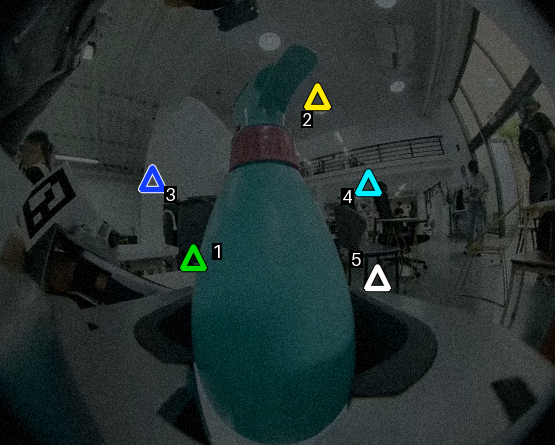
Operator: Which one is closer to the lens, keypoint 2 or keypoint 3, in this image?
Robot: Keypoint 3
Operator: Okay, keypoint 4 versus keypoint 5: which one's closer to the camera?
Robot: Keypoint 5
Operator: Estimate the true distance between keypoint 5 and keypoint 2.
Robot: ~541 centimetres
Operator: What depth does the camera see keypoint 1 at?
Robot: ~152 centimetres
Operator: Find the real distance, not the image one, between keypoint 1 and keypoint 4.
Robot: ~545 centimetres
